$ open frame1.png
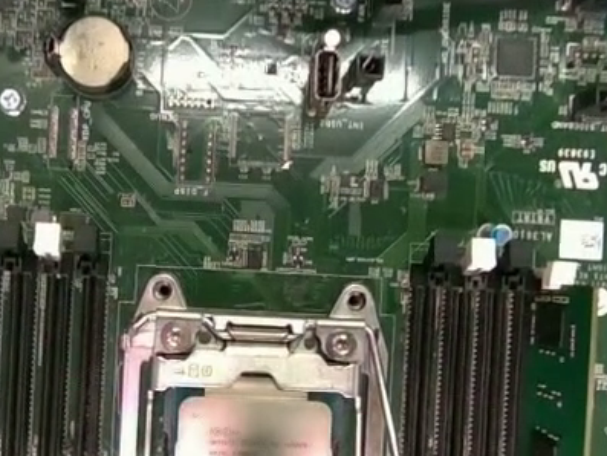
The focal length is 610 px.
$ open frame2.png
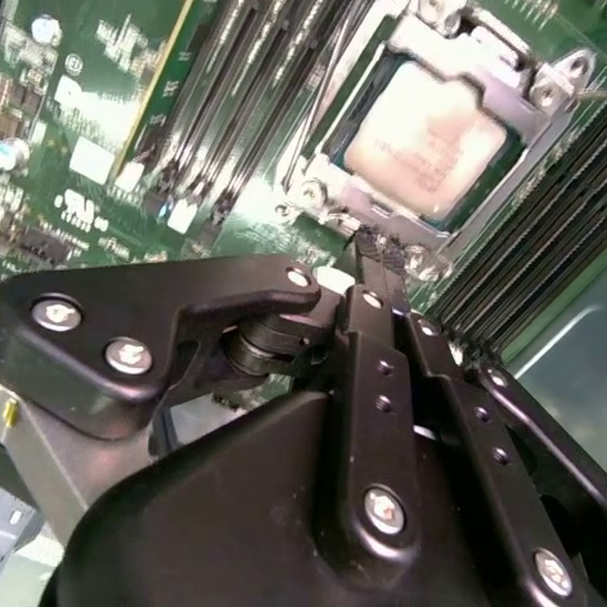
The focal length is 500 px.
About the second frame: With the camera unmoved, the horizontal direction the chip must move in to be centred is left.
